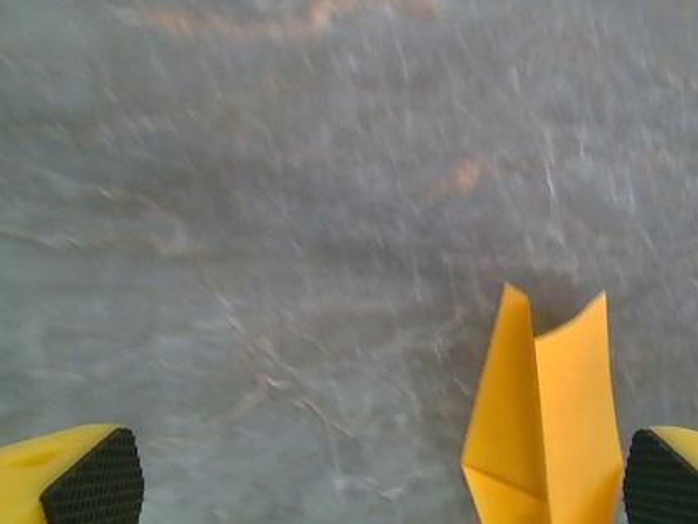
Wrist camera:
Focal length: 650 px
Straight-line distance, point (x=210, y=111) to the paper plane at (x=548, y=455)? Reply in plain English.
In the real scene, point (x=210, y=111) and the paper plane at (x=548, y=455) are separated by 0.222 m, point to point.
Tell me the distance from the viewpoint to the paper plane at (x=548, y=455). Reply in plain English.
The paper plane at (x=548, y=455) is at a depth of 0.310 m.
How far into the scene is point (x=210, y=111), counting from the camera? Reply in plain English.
Along the camera's viewing axis, point (x=210, y=111) is 0.284 m out.
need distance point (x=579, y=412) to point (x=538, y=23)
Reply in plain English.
Point (x=579, y=412) and point (x=538, y=23) sit about 0.235 m from each other.
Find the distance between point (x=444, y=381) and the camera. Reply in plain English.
Relative to the camera, point (x=444, y=381) sits at a depth of 0.314 m.
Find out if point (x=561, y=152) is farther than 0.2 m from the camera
yes
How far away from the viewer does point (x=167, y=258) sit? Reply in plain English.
Relative to the camera, point (x=167, y=258) sits at a depth of 0.265 m.
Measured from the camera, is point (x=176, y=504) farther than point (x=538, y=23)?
no
